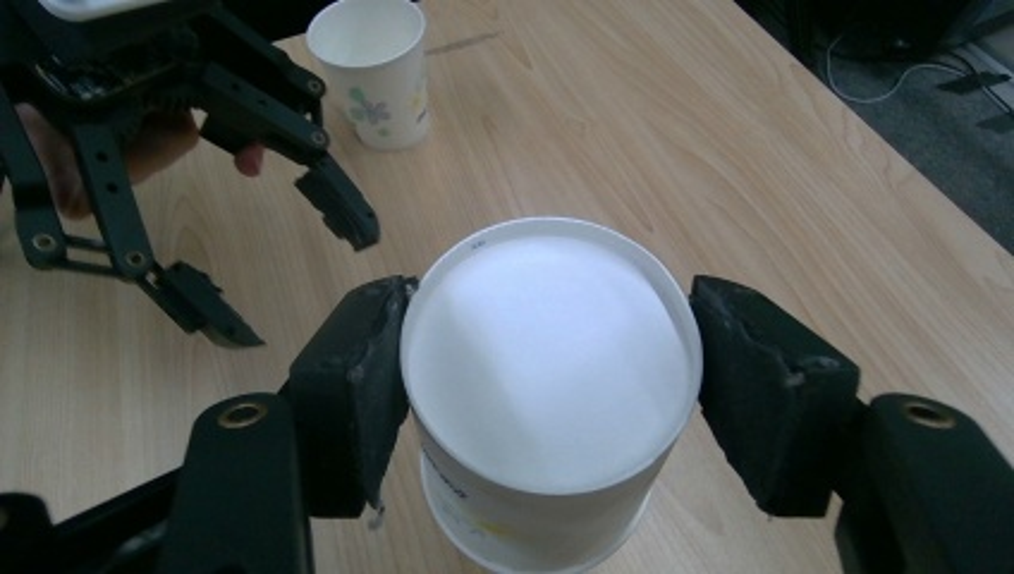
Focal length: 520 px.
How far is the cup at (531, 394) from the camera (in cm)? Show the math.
Real size ≈ 4.6 cm
Edges: (410, 394), (697, 394)
Size in pixels = 697 - 410 = 287 px
Distance = focal length × real size / size in pixels = 520 × 4.6 / 287 = 8.3 cm
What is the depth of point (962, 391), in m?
0.274
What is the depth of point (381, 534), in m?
0.252
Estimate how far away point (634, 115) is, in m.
0.383
